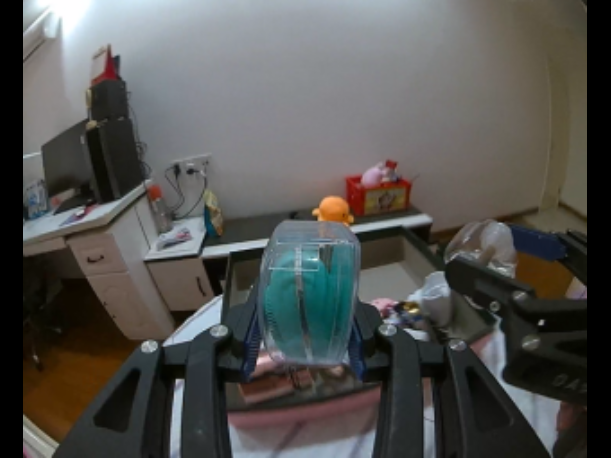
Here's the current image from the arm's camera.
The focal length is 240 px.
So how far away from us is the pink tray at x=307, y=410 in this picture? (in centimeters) 15.3cm
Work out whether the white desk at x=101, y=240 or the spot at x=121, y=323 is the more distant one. the spot at x=121, y=323
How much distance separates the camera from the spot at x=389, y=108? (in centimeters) 120.1cm
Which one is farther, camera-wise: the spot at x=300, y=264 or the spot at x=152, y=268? the spot at x=152, y=268
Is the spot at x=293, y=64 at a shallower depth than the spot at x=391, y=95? yes
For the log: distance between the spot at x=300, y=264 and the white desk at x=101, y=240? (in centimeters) 101.3cm
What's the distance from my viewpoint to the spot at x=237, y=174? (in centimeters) 122.0cm
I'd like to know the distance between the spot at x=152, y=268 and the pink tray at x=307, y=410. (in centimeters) 107.3cm
